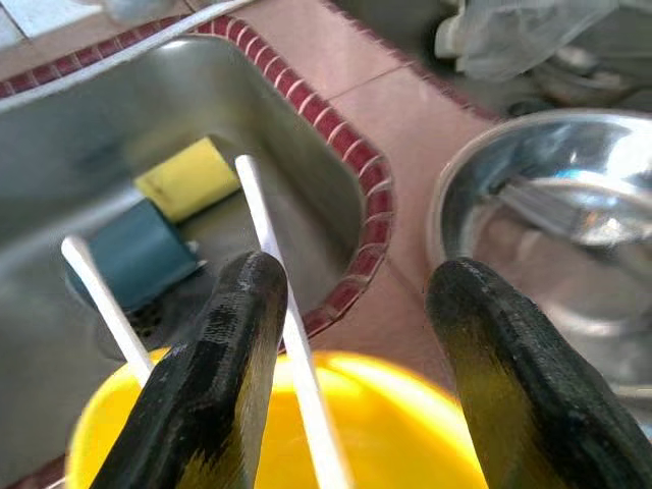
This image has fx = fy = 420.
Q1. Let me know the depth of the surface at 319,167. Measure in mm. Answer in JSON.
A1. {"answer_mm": 294}

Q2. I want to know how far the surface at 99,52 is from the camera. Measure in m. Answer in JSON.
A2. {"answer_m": 0.356}

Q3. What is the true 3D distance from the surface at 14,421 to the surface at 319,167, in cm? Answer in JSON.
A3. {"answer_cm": 33.0}

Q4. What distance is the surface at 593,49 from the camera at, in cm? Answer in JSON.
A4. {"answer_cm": 46.9}

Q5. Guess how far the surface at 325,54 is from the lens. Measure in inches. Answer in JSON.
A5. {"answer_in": 12.0}

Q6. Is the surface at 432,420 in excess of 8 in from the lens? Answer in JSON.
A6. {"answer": false}

